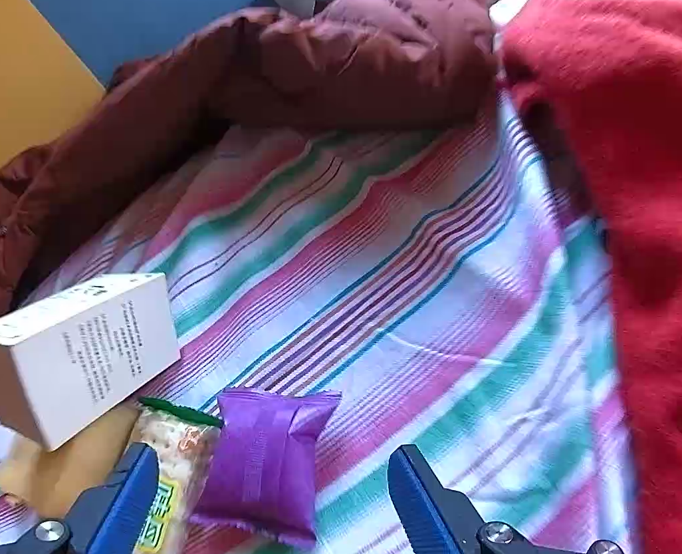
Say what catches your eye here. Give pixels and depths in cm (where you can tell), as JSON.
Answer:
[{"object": "striped bed", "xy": [406, 286], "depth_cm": 20.7}, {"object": "purple packet", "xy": [266, 466], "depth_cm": 15.3}, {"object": "white box", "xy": [80, 353], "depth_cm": 15.5}, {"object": "cracker pack", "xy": [167, 493]}]

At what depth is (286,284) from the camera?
0.23 metres

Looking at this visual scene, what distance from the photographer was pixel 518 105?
0.737 feet

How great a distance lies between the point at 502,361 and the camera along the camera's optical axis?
17.1cm

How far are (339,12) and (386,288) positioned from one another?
0.640 feet

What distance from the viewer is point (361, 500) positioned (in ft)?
0.51

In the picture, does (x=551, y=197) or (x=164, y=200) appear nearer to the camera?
(x=551, y=197)

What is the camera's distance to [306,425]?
16.3 centimetres

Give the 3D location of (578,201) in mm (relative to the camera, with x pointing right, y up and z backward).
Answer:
(137, 47, -204)

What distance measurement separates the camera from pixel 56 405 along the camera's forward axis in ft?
0.46

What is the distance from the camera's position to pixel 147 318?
0.20 metres

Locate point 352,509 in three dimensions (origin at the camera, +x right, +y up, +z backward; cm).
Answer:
(0.8, -9.6, -15.3)

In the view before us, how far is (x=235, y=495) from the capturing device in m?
0.15

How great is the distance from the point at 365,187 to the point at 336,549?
0.20m

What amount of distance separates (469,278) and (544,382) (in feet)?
0.21

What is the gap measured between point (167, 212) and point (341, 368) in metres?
0.19

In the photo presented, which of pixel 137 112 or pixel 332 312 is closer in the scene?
pixel 332 312

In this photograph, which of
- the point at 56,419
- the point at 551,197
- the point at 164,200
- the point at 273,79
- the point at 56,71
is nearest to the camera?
the point at 56,419
